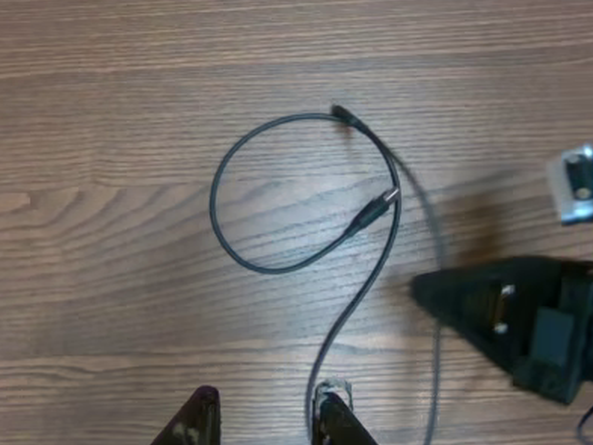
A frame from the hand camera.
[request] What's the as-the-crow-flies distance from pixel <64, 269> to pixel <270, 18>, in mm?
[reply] 247mm.
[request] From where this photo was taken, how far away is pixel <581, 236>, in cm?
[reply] 39.4cm.
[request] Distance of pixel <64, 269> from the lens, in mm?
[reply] 355mm.
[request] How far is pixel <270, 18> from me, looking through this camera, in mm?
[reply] 385mm.
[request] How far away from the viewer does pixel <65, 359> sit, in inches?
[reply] 13.8in.
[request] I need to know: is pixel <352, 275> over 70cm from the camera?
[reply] No.
